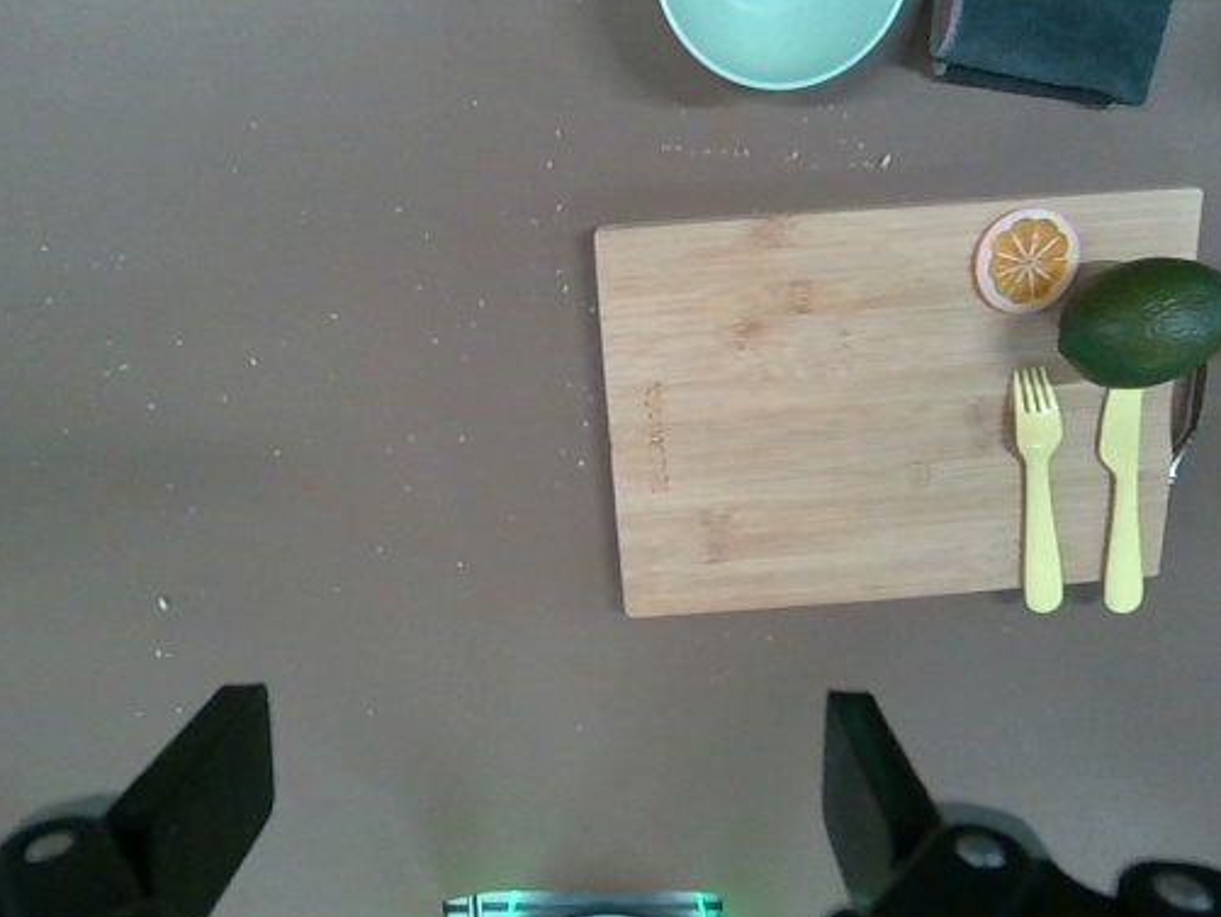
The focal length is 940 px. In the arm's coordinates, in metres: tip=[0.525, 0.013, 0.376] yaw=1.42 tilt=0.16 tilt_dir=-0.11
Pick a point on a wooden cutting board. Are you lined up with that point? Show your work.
Wooden cutting board: pixel (811, 366)
Going straight down, the gripper lands at: (587, 291)
Gap right in the picture ≈ 0.124 m
Gap up in the picture ≈ -0.041 m
Picture right, in the arm's axes = (cos(yaw), sin(yaw)) = (cos(1.42), sin(1.42)) = (0.150, 0.989)
Picture up, in the arm's axes = (-sin(yaw), cos(yaw)) = (-0.989, 0.150)
Move = gap right × picture right + gap up × picture up = 0.124 × (0.150, 0.989) + (-0.041) × (-0.989, 0.150) = (0.059, 0.116) m
New position = tip + move = (0.525, 0.013) + (0.059, 0.116) = (0.584, 0.129) m
Distance to move = √(0.059² + 0.116²) = 0.130 m
Lined up (within 0.02 m)? 0.130 ≥ 0.02, so no
